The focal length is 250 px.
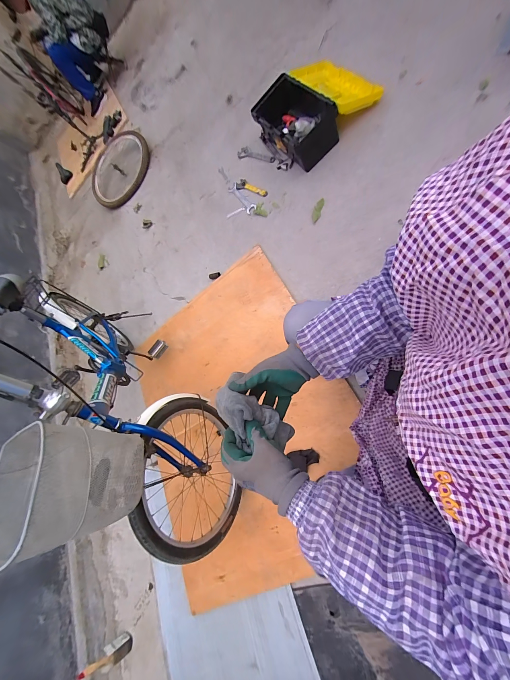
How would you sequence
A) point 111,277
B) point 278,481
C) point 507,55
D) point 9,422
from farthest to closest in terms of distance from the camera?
point 111,277 → point 9,422 → point 507,55 → point 278,481

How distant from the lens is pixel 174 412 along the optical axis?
0.851 m

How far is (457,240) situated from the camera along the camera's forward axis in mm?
186

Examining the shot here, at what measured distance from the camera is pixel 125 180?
213.8 cm

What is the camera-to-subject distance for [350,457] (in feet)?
2.763

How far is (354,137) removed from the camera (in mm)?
1166

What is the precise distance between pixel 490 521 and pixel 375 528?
5.43 inches

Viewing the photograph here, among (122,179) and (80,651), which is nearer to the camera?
(80,651)

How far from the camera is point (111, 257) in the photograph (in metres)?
1.943

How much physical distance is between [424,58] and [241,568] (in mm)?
2163

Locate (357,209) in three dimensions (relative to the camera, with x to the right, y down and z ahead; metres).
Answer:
(0.442, -0.563, 1.102)

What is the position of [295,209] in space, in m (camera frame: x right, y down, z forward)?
(0.198, -0.634, 1.249)

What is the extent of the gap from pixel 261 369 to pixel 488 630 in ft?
1.106

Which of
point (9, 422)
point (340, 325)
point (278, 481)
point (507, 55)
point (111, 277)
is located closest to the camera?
point (278, 481)

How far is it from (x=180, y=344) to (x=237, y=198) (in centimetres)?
87.5

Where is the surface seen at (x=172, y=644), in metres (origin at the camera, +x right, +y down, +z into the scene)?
(-0.325, 1.204, 0.972)

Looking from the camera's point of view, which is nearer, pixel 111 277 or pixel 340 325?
pixel 340 325

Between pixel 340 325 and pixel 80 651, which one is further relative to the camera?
pixel 80 651

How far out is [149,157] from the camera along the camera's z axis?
1.990m

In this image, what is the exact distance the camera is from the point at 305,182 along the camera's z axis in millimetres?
1246

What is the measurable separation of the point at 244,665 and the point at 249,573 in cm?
24.9

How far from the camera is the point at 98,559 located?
1243 millimetres

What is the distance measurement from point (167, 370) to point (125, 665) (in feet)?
4.129
